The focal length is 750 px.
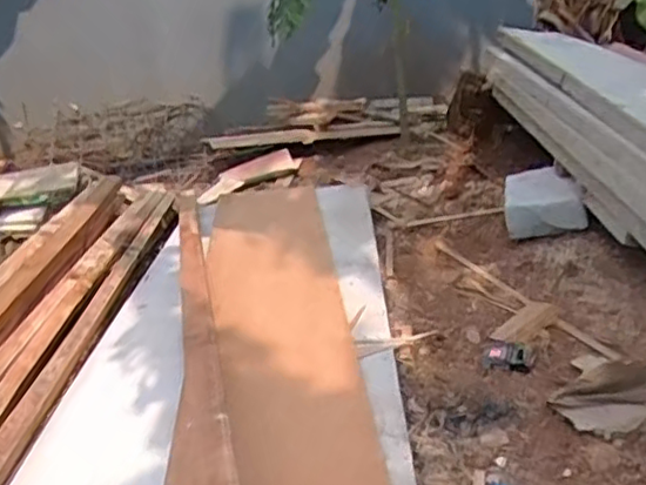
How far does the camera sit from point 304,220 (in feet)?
7.267

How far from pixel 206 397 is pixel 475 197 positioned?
1.512 meters

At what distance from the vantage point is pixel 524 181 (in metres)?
2.092

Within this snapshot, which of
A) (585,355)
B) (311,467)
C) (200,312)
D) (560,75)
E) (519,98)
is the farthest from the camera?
(519,98)

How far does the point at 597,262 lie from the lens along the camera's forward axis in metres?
1.836

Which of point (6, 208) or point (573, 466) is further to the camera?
point (6, 208)

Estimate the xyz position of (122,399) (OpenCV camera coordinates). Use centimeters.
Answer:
(-38.1, 30.0, 140.7)

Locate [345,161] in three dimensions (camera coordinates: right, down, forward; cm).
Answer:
(9.1, -32.3, 297.6)

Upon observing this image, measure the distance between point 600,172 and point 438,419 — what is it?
710 millimetres

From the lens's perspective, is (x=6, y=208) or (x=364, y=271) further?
(x=6, y=208)

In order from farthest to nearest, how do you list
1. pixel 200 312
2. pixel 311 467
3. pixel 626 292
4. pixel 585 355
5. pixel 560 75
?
pixel 560 75 > pixel 626 292 > pixel 585 355 > pixel 200 312 > pixel 311 467

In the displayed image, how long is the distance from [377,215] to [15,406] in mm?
1377

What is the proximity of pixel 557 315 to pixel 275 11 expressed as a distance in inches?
58.49

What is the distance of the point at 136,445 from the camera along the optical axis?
125.8 cm

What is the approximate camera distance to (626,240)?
63.52 inches

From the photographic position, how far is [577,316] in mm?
1727

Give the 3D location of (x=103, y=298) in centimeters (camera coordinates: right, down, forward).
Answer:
(-53.9, 13.9, 181.7)

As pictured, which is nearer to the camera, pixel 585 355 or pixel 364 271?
pixel 585 355

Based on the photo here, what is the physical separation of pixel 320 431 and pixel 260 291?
0.520m

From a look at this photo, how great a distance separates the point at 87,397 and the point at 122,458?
0.254 m

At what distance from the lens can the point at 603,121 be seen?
5.736 feet

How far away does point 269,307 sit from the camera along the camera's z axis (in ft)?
5.396

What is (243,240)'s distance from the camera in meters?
2.158
